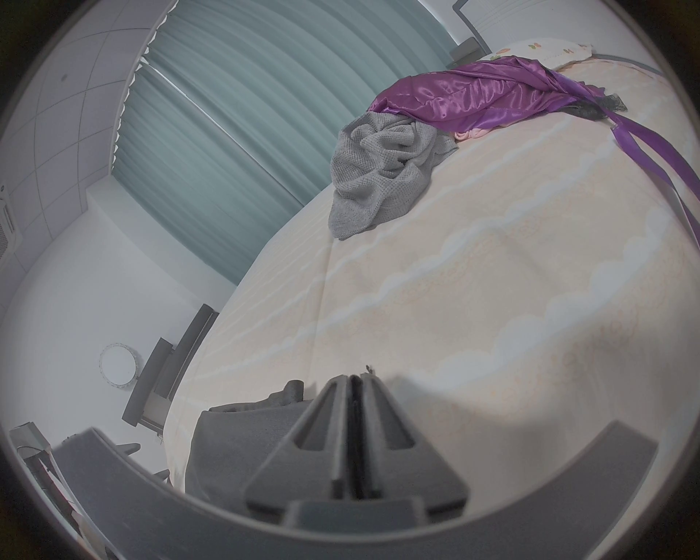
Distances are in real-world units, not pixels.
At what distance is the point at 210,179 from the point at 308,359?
6.714 ft

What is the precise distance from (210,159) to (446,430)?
209.7 cm

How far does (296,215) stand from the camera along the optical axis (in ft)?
4.009

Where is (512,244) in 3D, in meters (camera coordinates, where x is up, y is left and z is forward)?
(0.021, -0.096, 0.089)

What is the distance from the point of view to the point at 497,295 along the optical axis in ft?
0.267

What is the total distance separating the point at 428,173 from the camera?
21.6 cm

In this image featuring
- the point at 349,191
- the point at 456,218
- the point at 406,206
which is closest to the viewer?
the point at 456,218

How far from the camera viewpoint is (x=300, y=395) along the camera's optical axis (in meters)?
0.120

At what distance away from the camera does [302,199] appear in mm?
1519

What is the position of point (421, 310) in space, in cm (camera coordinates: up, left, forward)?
(-1.9, -4.4, 11.0)

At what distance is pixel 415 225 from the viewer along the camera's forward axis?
0.171m

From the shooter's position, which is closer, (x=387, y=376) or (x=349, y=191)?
(x=387, y=376)

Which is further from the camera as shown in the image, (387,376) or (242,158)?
(242,158)

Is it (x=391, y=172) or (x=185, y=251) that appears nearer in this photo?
(x=391, y=172)

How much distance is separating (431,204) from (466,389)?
0.167m

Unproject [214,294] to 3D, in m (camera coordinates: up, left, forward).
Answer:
(-0.176, 1.750, 2.120)

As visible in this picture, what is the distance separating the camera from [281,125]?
1103 millimetres

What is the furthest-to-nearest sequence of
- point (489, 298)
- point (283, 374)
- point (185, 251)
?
point (185, 251), point (283, 374), point (489, 298)

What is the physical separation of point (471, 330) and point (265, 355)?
0.735ft

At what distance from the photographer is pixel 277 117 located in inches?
41.75

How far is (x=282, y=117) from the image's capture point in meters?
1.063

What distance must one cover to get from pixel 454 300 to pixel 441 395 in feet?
0.168

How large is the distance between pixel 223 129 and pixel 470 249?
74.83 inches
